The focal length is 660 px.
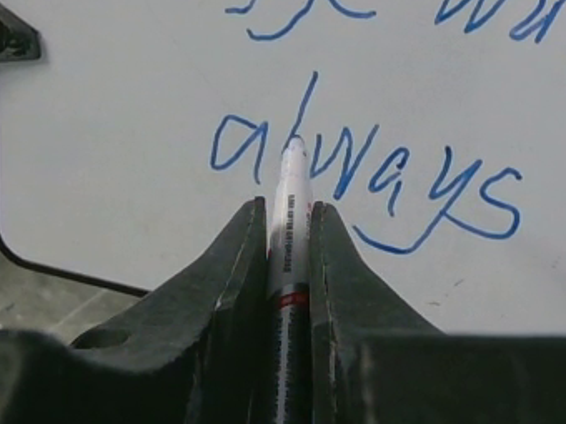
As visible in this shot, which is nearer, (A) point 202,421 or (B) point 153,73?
(A) point 202,421

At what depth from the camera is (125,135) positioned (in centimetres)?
34.0

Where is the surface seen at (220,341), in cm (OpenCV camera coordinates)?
(-0.7, 1.5, 7.9)

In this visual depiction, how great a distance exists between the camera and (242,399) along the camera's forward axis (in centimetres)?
10.0

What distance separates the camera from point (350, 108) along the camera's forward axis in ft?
1.00

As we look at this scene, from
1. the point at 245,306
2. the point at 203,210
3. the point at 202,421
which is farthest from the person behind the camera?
the point at 203,210

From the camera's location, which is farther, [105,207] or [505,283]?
[105,207]

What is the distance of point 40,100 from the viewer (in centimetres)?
34.4

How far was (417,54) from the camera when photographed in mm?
289

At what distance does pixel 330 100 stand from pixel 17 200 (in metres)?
0.18

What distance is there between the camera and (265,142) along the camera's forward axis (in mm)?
323

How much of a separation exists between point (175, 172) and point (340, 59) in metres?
0.10

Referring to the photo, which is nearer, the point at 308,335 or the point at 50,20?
the point at 308,335

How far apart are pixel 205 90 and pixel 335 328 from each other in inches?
10.02

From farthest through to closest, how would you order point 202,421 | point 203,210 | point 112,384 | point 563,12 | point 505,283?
point 203,210, point 505,283, point 563,12, point 202,421, point 112,384

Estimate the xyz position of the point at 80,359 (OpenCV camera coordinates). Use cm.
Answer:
(-1.3, 0.9, 4.3)

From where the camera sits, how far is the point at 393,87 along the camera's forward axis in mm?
297

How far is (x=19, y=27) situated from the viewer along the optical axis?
0.32 m

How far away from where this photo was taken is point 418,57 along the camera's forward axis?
289mm

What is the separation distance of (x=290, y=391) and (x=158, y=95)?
24.7cm

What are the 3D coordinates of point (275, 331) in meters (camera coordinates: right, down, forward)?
(-0.001, 0.020, 0.116)

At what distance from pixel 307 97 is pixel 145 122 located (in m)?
0.09

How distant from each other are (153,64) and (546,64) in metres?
0.19
